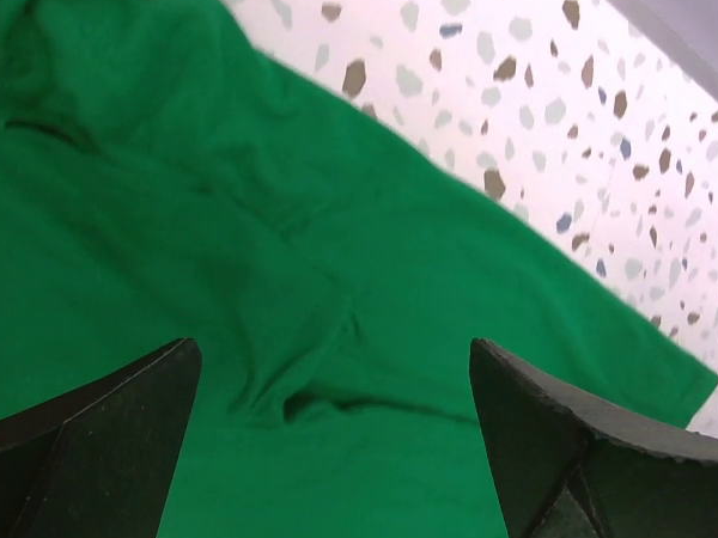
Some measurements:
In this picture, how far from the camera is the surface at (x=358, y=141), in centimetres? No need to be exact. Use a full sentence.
From where the picture was taken, the surface at (x=358, y=141) is about 24 centimetres away.
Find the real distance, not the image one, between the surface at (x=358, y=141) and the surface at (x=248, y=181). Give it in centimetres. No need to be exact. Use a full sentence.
In the real scene, the surface at (x=358, y=141) and the surface at (x=248, y=181) are separated by 6 centimetres, point to point.
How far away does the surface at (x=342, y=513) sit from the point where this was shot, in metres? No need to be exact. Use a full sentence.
The camera is separated from the surface at (x=342, y=513) by 0.28 metres.
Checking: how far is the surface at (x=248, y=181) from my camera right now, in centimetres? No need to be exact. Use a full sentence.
From where the picture was taken, the surface at (x=248, y=181) is about 22 centimetres away.
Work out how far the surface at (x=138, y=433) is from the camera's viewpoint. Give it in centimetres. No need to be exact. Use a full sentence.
The distance from the camera to the surface at (x=138, y=433) is 11 centimetres.
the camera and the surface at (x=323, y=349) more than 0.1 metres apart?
Yes.
